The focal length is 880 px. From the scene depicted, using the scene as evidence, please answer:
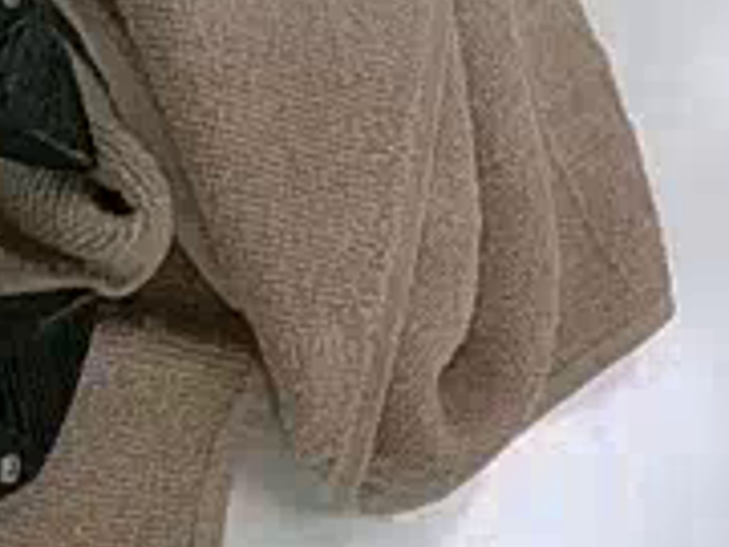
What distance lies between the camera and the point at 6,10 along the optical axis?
0.531 feet

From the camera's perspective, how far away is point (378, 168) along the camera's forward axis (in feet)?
0.720

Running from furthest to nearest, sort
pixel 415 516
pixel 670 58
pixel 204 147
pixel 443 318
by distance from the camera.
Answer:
1. pixel 670 58
2. pixel 415 516
3. pixel 443 318
4. pixel 204 147

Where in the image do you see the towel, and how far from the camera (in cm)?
[338,107], 21.9 cm

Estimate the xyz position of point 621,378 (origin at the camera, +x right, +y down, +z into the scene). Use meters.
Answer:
(0.095, 0.039, 0.323)

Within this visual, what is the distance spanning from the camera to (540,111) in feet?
0.953

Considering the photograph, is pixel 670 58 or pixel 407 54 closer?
pixel 407 54

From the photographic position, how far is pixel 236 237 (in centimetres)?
21.1

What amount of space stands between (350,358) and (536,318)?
0.205ft

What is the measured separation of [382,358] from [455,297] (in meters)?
0.028

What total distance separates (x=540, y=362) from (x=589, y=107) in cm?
10.1

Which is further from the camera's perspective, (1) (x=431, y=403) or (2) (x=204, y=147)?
(1) (x=431, y=403)

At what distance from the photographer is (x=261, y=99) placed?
21.3 cm

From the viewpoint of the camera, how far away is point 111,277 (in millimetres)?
220

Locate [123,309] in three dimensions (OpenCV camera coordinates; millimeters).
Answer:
(-62, 9, 230)

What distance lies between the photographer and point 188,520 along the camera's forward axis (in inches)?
8.85

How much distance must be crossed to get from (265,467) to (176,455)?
2.8 cm

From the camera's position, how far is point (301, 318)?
21.5 cm
